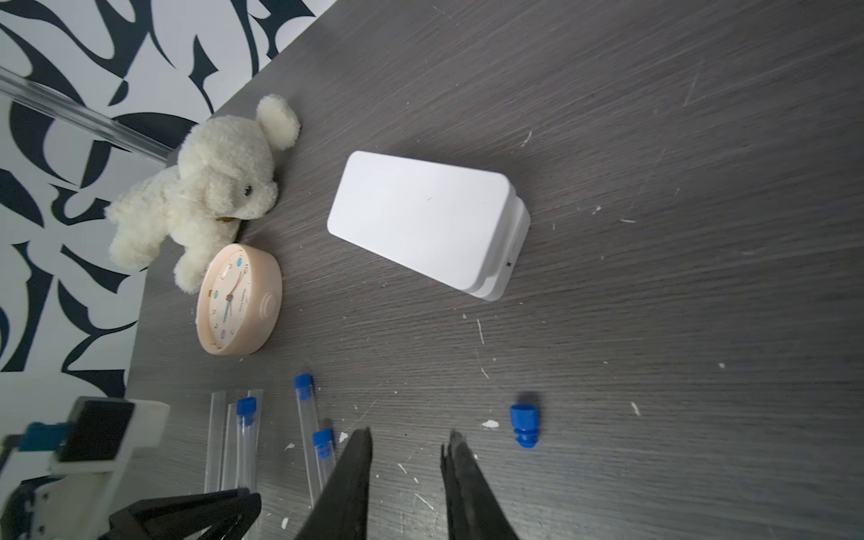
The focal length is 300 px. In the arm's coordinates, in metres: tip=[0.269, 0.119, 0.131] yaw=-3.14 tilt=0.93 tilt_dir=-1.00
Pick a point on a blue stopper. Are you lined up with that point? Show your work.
Blue stopper: at (523, 413)
Where the gripper would land if lowered vertically: (526, 407)
Gap right in the image ≈ -0.002 m
Gap up in the image ≈ -0.003 m
Image right, in the arm's axes = (cos(yaw), sin(yaw)) = (cos(-3.14), sin(-3.14)) = (-1.000, -0.002)
Image up, in the arm's axes = (-sin(yaw), cos(yaw)) = (0.002, -1.000)
Move = gap right * image right + gap up * image up = -0.002 * (-1.000, -0.002) + (-0.003) * (0.002, -1.000) = (0.002, 0.003) m
Target = tip + move = (0.269, 0.119) + (0.002, 0.003) = (0.271, 0.122) m
Distance to move = sqrt(0.002^2 + 0.003^2) = 0.004 m
Lined up (within 0.02 m)? 0.004 < 0.02, so yes
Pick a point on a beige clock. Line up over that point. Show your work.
Beige clock: at (241, 287)
Where the gripper would land if lowered vertically: (526, 407)
Gap right in the image ≈ -0.294 m
Gap up in the image ≈ 0.097 m
Image right, in the arm's axes = (cos(yaw), sin(yaw)) = (cos(-3.14), sin(-3.14)) = (-1.000, -0.002)
Image up, in the arm's axes = (-sin(yaw), cos(yaw)) = (0.002, -1.000)
Move = gap right * image right + gap up * image up = -0.294 * (-1.000, -0.002) + 0.097 * (0.002, -1.000) = (0.294, -0.096) m
Target = tip + move = (0.269, 0.119) + (0.294, -0.096) = (0.563, 0.023) m
Distance to move = sqrt(0.294^2 + (-0.096)^2) = 0.309 m
Lined up before moving (within 0.02 m)? 0.309 >= 0.02, so no
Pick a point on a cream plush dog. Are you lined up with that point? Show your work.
Cream plush dog: at (193, 203)
Where the gripper would land if lowered vertically: (526, 407)
Gap right in the image ≈ -0.301 m
Gap up in the image ≈ 0.172 m
Image right, in the arm's axes = (cos(yaw), sin(yaw)) = (cos(-3.14), sin(-3.14)) = (-1.000, -0.002)
Image up, in the arm's axes = (-sin(yaw), cos(yaw)) = (0.002, -1.000)
Move = gap right * image right + gap up * image up = -0.301 * (-1.000, -0.002) + 0.172 * (0.002, -1.000) = (0.301, -0.171) m
Target = tip + move = (0.269, 0.119) + (0.301, -0.171) = (0.570, -0.052) m
Distance to move = sqrt(0.301^2 + (-0.171)^2) = 0.346 m
Lined up (within 0.02 m)? 0.346 >= 0.02, so no
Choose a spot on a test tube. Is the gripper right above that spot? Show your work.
Test tube: at (304, 381)
Where the gripper would land if lowered vertically: (526, 407)
Gap right in the image ≈ -0.214 m
Gap up in the image ≈ 0.006 m
Image right, in the arm's axes = (cos(yaw), sin(yaw)) = (cos(-3.14), sin(-3.14)) = (-1.000, -0.002)
Image up, in the arm's axes = (-sin(yaw), cos(yaw)) = (0.002, -1.000)
Move = gap right * image right + gap up * image up = -0.214 * (-1.000, -0.002) + 0.006 * (0.002, -1.000) = (0.214, -0.006) m
Target = tip + move = (0.269, 0.119) + (0.214, -0.006) = (0.483, 0.113) m
Distance to move = sqrt(0.214^2 + (-0.006)^2) = 0.214 m
Lined up (within 0.02 m)? 0.214 >= 0.02, so no
